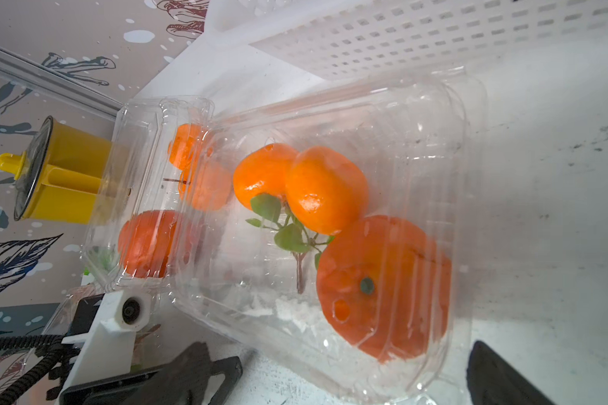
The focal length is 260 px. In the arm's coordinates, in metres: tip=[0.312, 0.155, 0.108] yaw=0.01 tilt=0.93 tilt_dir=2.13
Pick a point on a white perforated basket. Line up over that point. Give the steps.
White perforated basket: pixel (459, 19)
Going straight down, the gripper lands at: (422, 328)
Error right in the picture ~ 0.051 m
Error up in the picture ~ 0.158 m
Picture right, in the arm's axes = (cos(yaw), sin(yaw)) = (cos(0.01), sin(0.01)) = (1.000, 0.010)
Picture up, in the arm's axes = (-sin(yaw), cos(yaw)) = (-0.010, 1.000)
Move = error right * picture right + error up * picture up = 0.051 * (1.000, 0.010) + 0.158 * (-0.010, 1.000) = (0.049, 0.159) m
New position = tip + move = (0.312, 0.155) + (0.049, 0.159) = (0.361, 0.314) m
Length of the move = sqrt(0.049**2 + 0.159**2) = 0.166 m
Lined up to begin with (within 0.02 m)? 0.166 >= 0.02, so no
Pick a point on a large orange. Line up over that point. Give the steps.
Large orange: pixel (260, 171)
Going straight down, the gripper lands at: (422, 328)
Error right in the picture ~ -0.088 m
Error up in the picture ~ 0.099 m
Picture right, in the arm's axes = (cos(yaw), sin(yaw)) = (cos(0.01), sin(0.01)) = (1.000, 0.010)
Picture up, in the arm's axes = (-sin(yaw), cos(yaw)) = (-0.010, 1.000)
Move = error right * picture right + error up * picture up = -0.088 * (1.000, 0.010) + 0.099 * (-0.010, 1.000) = (-0.089, 0.098) m
New position = tip + move = (0.312, 0.155) + (-0.089, 0.098) = (0.223, 0.253) m
Length of the move = sqrt((-0.089)**2 + 0.098**2) = 0.132 m
Lined up to begin with (within 0.02 m)? 0.132 >= 0.02, so no
